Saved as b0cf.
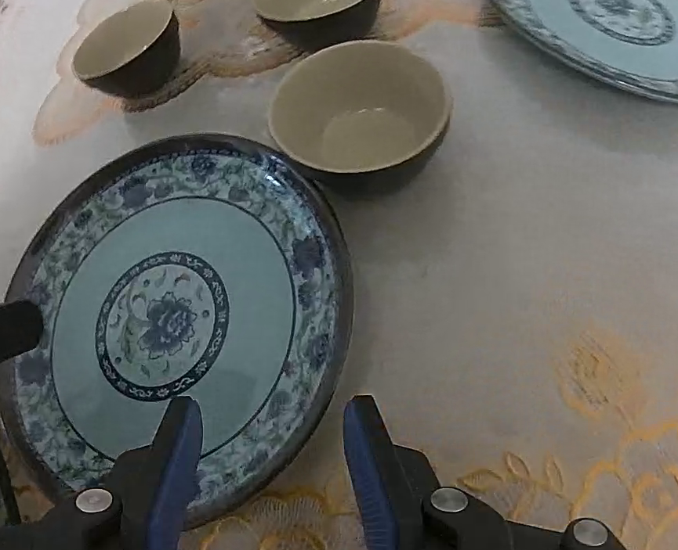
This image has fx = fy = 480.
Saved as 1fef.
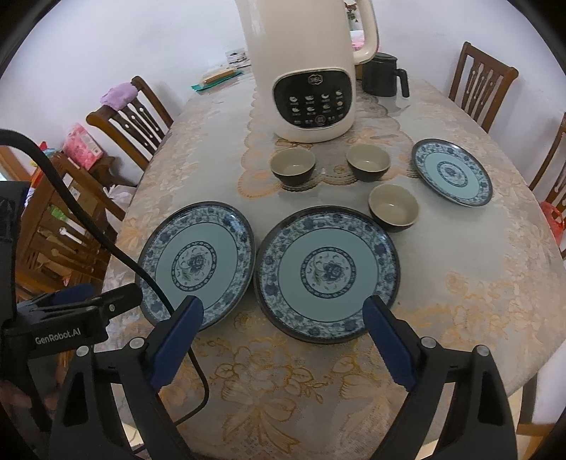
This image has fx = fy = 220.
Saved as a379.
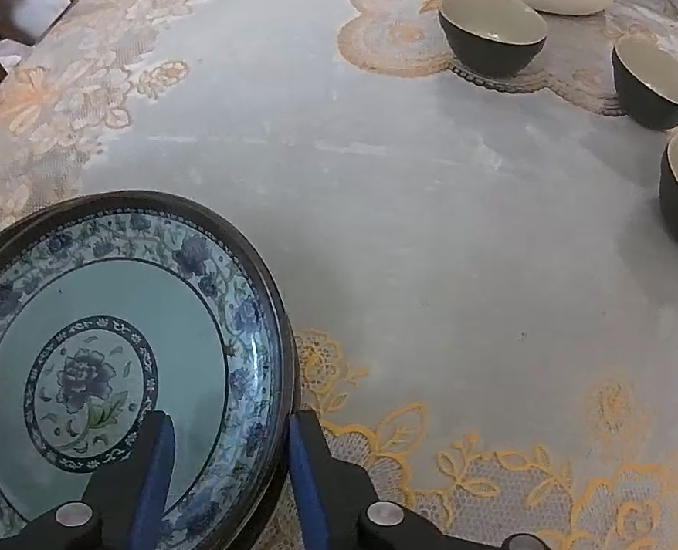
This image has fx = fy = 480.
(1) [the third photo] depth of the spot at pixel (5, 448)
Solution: about 5.0 inches
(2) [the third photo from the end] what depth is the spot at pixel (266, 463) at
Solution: about 5.0 inches
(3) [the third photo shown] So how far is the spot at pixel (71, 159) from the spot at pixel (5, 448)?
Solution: about 6.3 inches
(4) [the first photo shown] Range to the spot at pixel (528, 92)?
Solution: about 6.9 inches
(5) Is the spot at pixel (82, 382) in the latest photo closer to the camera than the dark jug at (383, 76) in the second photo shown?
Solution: yes
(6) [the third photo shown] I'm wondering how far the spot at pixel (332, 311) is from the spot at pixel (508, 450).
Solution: about 3.2 inches
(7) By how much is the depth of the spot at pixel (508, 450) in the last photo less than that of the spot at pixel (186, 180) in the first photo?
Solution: 1.4 inches
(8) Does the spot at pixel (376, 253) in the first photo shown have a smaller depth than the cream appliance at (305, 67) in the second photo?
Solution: yes
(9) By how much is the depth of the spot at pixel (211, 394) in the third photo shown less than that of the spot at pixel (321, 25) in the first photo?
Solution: 1.6 inches
